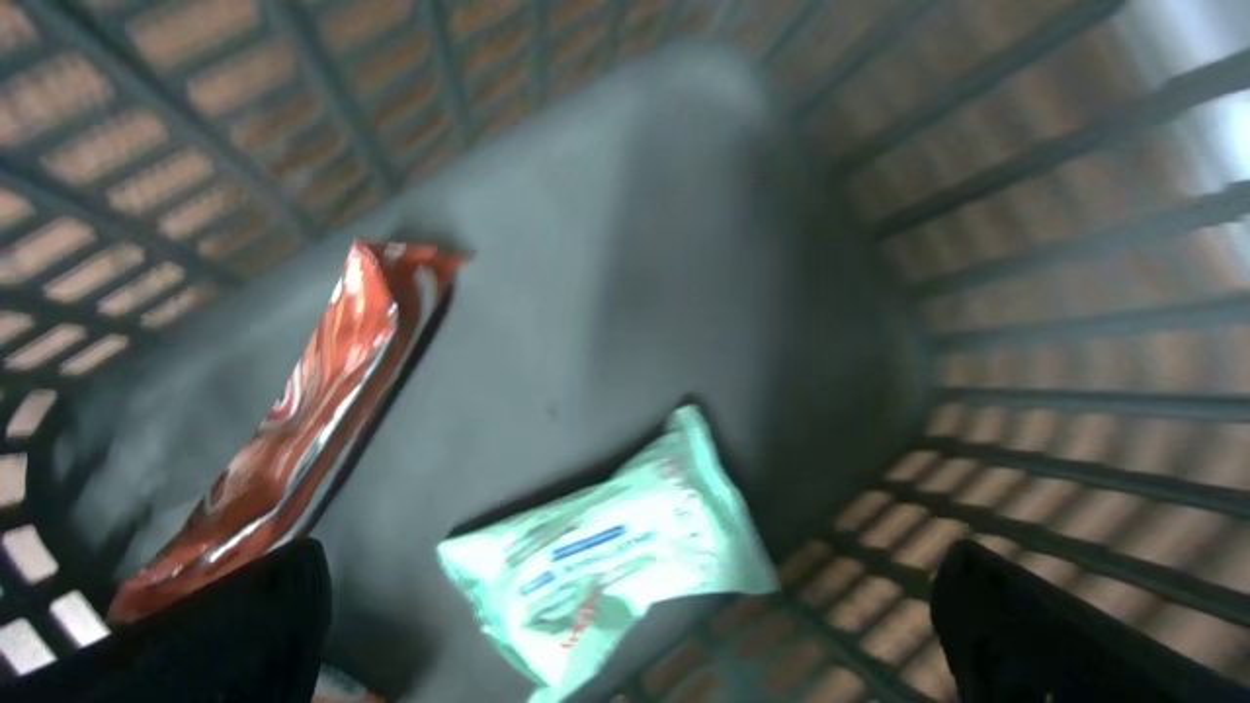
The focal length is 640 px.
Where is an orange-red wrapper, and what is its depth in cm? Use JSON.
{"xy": [266, 498], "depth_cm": 24.8}
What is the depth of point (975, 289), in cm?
27.7
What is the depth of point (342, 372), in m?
0.253
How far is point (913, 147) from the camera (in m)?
0.262
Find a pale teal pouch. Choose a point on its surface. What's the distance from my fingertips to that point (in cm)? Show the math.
Where the fingertips would meet: at (623, 576), depth ≈ 9.5 cm
Pale teal pouch: at (639, 543), depth ≈ 25.9 cm
Forward = object depth − fingertip depth = 25.9 − 9.5 = 16.4 cm
Right of the fingertips ≈ 0.5 cm
Down from the fingertips ≈ 4.4 cm
Total distance = √(forward² + right² + down²) = √(16.4² + 0.5² + 4.4²) = 17.0 cm
